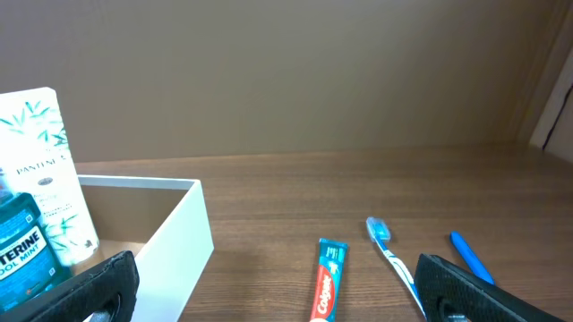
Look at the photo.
If a strip of tape covers one side edge of the picture far enough to hide the teal mouthwash bottle at 32,272 but not the toothpaste tube, which edge is it on: left or right?
Answer: left
If you sort the toothpaste tube and the teal mouthwash bottle at 32,272 by negative x ascending, which is at index 0, the toothpaste tube or the teal mouthwash bottle at 32,272?
Answer: the toothpaste tube
